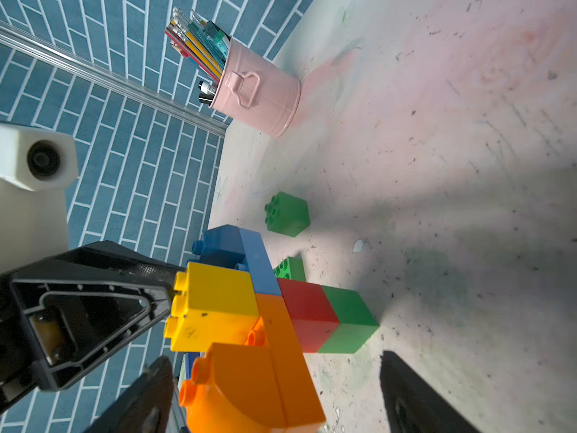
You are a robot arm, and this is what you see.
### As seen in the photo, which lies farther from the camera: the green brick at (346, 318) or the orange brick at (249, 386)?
green brick

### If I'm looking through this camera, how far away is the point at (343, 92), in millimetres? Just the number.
291

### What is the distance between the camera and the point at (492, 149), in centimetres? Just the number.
15.2

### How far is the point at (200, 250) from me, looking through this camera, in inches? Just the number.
6.4

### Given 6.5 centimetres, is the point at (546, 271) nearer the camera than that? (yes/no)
No

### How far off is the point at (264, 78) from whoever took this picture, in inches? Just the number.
13.8

